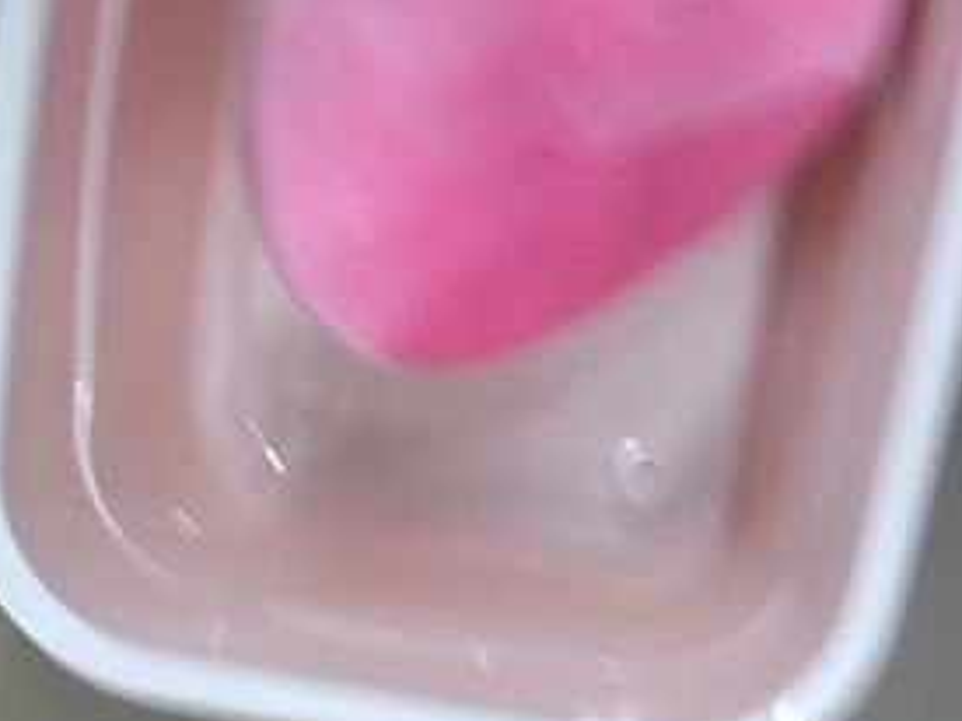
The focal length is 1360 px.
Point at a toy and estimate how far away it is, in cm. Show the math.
Position in the image: (568, 8)
Edges: (257, 31), (897, 31)
Apparent size = 897 - 257 = 640 px
Actual size ≈ 16.7 cm
Distance = focal length · actual size / apparent size = 1360 · 16.7 / 640 = 35.5 cm
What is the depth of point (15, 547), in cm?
32.9
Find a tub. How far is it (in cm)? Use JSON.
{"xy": [5, 218], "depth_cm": 32.8}
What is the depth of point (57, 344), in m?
0.358
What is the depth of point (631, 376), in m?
0.446
